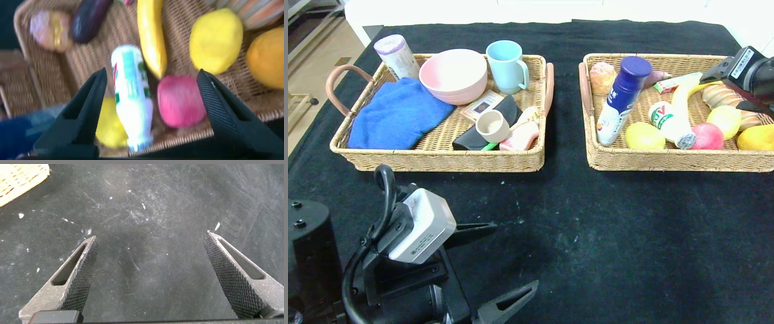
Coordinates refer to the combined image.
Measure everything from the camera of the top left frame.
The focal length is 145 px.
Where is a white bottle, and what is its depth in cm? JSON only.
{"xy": [133, 92], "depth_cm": 18.7}
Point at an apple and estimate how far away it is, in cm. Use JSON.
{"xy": [180, 100], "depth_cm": 17.1}
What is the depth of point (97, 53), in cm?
28.3
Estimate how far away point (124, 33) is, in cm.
26.3
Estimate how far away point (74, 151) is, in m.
0.062
